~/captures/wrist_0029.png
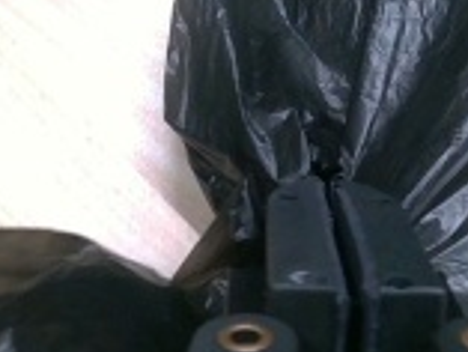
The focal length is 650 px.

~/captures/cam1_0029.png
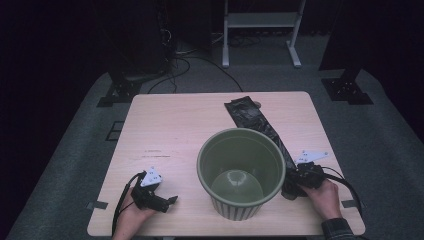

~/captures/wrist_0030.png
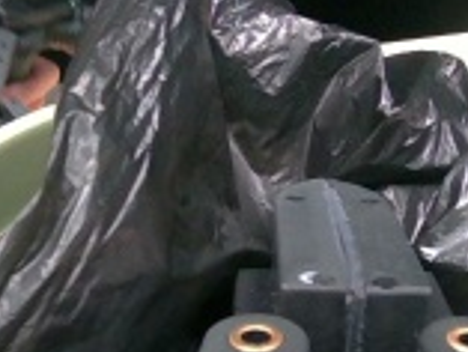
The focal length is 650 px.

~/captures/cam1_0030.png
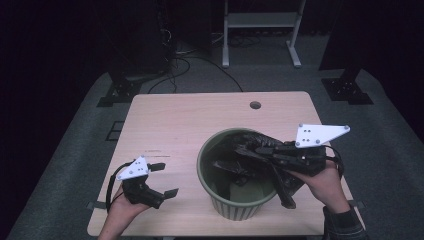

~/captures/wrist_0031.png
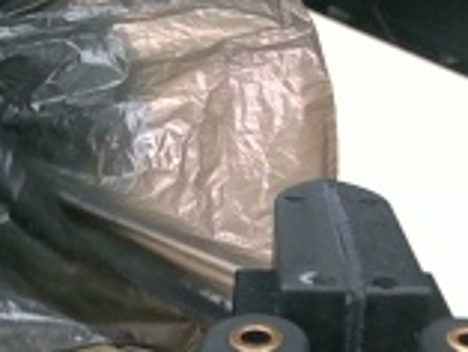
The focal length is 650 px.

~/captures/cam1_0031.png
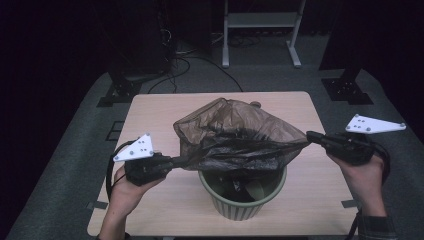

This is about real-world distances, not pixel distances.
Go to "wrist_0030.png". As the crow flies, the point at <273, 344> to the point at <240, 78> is 103 millimeters.
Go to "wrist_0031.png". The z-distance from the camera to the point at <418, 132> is 513 millimeters.
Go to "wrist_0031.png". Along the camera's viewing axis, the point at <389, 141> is 504 millimeters out.
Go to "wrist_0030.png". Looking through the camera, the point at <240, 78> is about 164 millimeters away.
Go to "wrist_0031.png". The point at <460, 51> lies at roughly 1741 millimeters from the camera.
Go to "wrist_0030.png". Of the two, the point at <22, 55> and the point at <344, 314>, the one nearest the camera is the point at <344, 314>.
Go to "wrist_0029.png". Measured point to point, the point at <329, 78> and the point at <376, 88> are 7 millimeters apart.
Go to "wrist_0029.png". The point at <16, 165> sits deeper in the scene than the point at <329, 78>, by 26 millimeters.
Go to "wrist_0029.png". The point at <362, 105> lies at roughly 96 millimeters from the camera.
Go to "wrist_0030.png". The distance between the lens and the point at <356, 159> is 154 millimeters.
